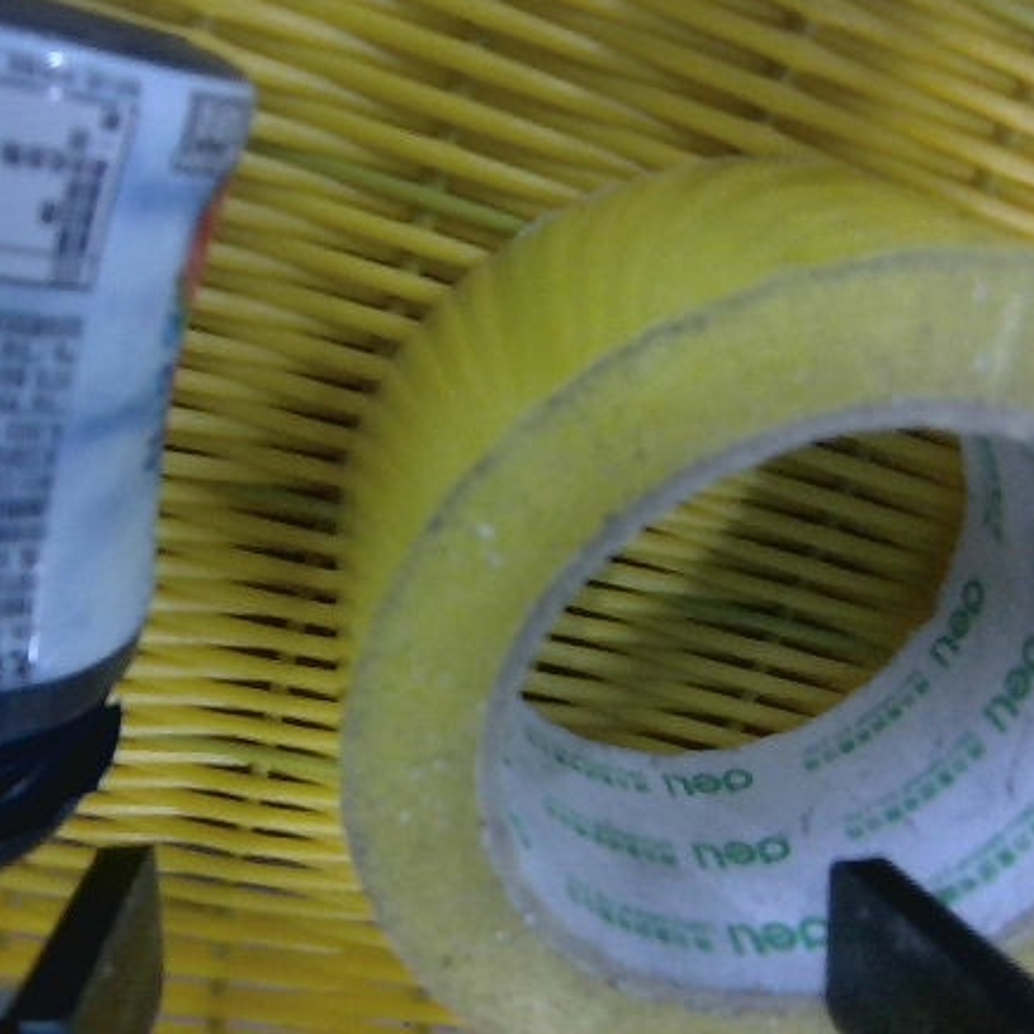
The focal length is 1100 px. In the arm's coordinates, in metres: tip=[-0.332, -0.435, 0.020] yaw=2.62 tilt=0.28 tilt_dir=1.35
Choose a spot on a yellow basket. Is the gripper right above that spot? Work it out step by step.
Yellow basket: pixel (464, 62)
Going straight down, the gripper lands at: (467, 777)
Offset right in the image ≈ -0.001 m
Offset up in the image ≈ 0.110 m
Image right, in the arm's axes = (cos(yaw), sin(yaw)) = (cos(2.62), sin(2.62)) = (-0.867, 0.498)
Image up, in the arm's axes = (-sin(yaw), cos(yaw)) = (-0.498, -0.867)
Move = offset right × image right + offset up × image up = -0.001 × (-0.867, 0.498) + 0.110 × (-0.498, -0.867) = (-0.054, -0.096) m
New position = tip + move = (-0.332, -0.435) + (-0.054, -0.096) = (-0.386, -0.531) m
Distance to move = √((-0.054)² + (-0.096)²) = 0.110 m
Lined up (within 0.02 m)? 0.110 ≥ 0.02, so no
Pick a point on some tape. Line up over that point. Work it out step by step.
Tape: pixel (718, 318)
Going straight down, the gripper lands at: (467, 777)
Offset right in the image ≈ 0.015 m
Offset up in the image ≈ 0.088 m
Image right, in the arm's axes = (cos(yaw), sin(yaw)) = (cos(2.62), sin(2.62)) = (-0.867, 0.498)
Image up, in the arm's axes = (-sin(yaw), cos(yaw)) = (-0.498, -0.867)
Move = offset right × image right + offset up × image up = 0.015 × (-0.867, 0.498) + 0.088 × (-0.498, -0.867) = (-0.057, -0.069) m
New position = tip + move = (-0.332, -0.435) + (-0.057, -0.069) = (-0.389, -0.504) m
Distance to move = √((-0.057)² + (-0.069)²) = 0.089 m
Lined up before the move (within 0.02 m)? 0.089 ≥ 0.02, so no
